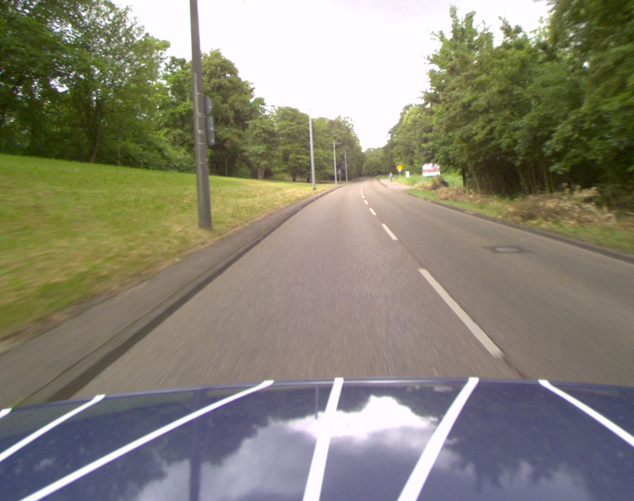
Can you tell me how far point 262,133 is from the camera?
1932 inches

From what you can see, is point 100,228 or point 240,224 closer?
point 100,228

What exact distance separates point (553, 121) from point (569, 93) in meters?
2.43

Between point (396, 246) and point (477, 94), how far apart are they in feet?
34.3

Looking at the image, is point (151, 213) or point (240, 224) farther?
point (240, 224)

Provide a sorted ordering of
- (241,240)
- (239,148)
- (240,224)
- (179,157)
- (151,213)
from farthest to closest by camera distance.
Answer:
(239,148)
(179,157)
(240,224)
(151,213)
(241,240)

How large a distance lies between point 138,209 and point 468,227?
10113mm

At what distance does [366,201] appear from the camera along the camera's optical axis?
2346 cm

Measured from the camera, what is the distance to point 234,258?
8.36 m

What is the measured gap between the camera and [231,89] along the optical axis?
53.9 metres

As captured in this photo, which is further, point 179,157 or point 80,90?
point 179,157

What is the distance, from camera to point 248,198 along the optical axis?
22.9 m

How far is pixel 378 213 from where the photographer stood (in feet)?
54.9

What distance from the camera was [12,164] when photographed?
15.1m

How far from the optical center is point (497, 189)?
22074 millimetres

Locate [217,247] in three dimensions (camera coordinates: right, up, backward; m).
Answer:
(-2.32, 0.13, -9.69)

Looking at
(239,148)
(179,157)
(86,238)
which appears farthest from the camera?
(239,148)

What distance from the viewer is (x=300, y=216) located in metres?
16.9

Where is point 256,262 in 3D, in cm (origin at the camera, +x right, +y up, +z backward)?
(-118, -19, -822)

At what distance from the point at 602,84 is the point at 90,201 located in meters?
14.9

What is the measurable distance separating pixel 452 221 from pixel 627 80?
6.39 m

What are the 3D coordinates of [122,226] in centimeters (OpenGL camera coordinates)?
(-468, 64, -1002)

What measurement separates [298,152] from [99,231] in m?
70.6
